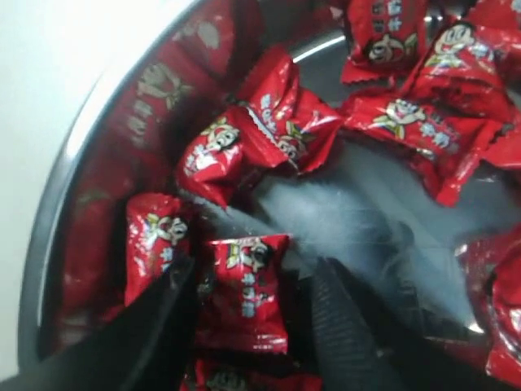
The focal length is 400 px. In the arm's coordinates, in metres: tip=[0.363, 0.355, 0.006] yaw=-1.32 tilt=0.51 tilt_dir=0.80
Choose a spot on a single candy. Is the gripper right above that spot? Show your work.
Single candy: pixel (242, 304)
Going straight down, the gripper lands at: (257, 285)
Gap right in the picture: about -0.004 m
Gap up in the picture: about -0.005 m
Picture right, in the arm's axes = (cos(yaw), sin(yaw)) = (cos(-1.32), sin(-1.32)) = (0.248, -0.969)
Picture up, in the arm's axes = (-sin(yaw), cos(yaw)) = (0.969, 0.248)
Move = gap right * picture right + gap up * picture up = -0.004 * (0.248, -0.969) + (-0.005) * (0.969, 0.248) = (-0.006, 0.003) m
Target = tip + move = (0.363, 0.355) + (-0.006, 0.003) = (0.357, 0.358) m
Length of the move = sqrt((-0.006)^2 + 0.003^2) = 0.007 m
Lined up (within 0.02 m)? 0.007 < 0.02, so yes
